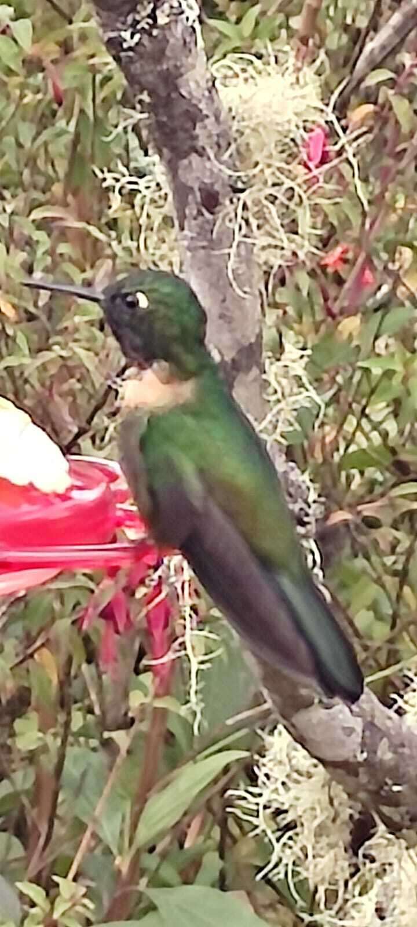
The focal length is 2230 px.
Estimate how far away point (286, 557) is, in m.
0.466
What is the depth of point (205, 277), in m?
0.457
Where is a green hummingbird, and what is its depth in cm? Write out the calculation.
Pixel: (216, 482)
Opposite edges: (116, 282), (327, 693)
Apparent size = √((327 − 116)² + (693 − 282)²) = 462 px
True size ≈ 9.5 cm
Distance from the camera = focal length × true size / apparent size = 2230 × 9.5 / 462 = 45.9 cm
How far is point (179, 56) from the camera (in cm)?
41.8
